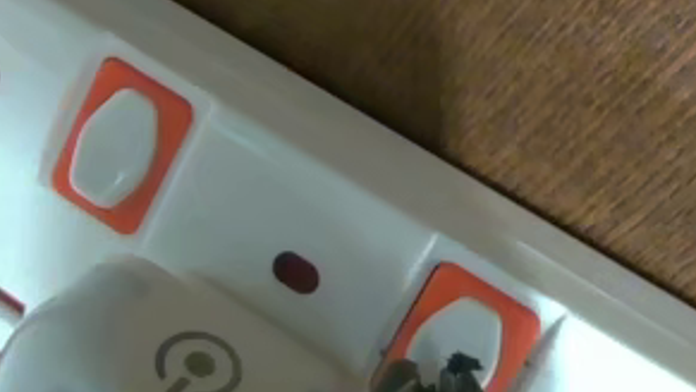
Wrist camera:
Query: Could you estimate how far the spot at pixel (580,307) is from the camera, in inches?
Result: 3.9
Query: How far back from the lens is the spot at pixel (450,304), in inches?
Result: 4.1
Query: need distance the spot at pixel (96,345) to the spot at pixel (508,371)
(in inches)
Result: 2.0
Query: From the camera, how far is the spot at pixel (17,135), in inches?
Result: 4.7
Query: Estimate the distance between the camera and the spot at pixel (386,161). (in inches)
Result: 4.4
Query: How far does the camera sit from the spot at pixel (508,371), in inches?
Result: 4.1
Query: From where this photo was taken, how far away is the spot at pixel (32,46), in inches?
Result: 4.5
